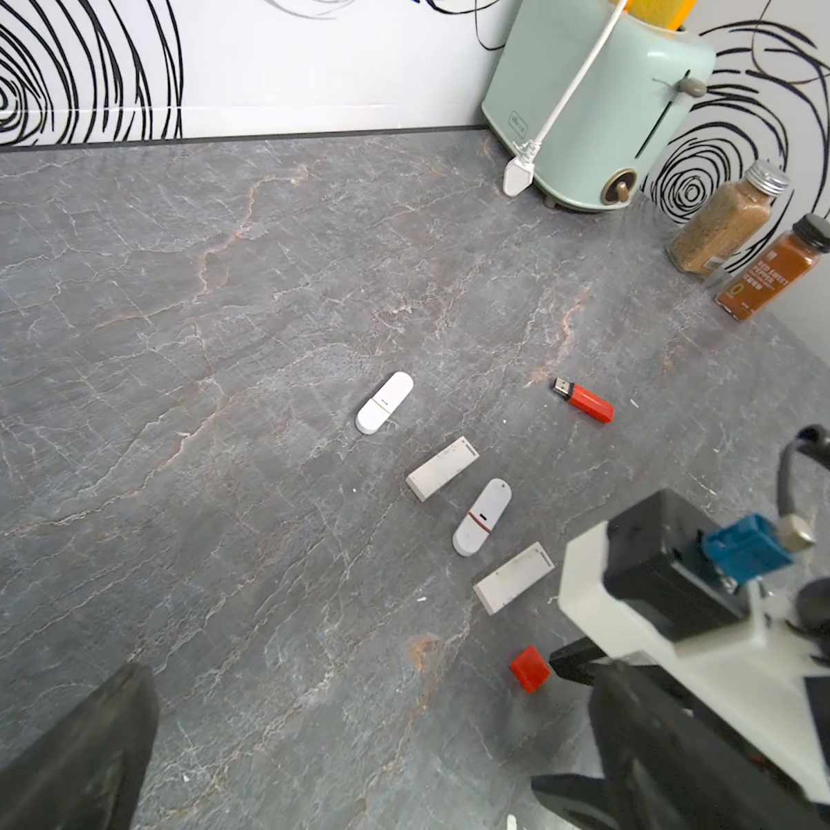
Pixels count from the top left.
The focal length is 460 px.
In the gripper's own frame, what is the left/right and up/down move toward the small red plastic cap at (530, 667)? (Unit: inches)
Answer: Aligning the claw with the small red plastic cap at (530, 667) in the gripper's own frame takes 3.5 inches right and 5.7 inches down.
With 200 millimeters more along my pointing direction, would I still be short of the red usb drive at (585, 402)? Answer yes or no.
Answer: yes
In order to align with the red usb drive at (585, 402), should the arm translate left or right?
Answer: With the gripper as reference, the red usb drive at (585, 402) sits to the right.
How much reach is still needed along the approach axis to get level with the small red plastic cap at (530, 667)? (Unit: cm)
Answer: The approach depth from the fingertips to the small red plastic cap at (530, 667) is about 11.1 centimeters.
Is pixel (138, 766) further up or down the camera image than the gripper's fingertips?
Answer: Pixel (138, 766) is further down in the camera image.
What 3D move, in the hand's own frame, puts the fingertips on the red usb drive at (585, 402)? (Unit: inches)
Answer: The hand-frame displacement from the fingertips to the red usb drive at (585, 402) is 7.0 inches right, 2.9 inches down and 11.3 inches forward.
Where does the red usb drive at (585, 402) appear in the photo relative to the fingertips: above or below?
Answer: In the photo, the red usb drive at (585, 402) is above the fingertips.
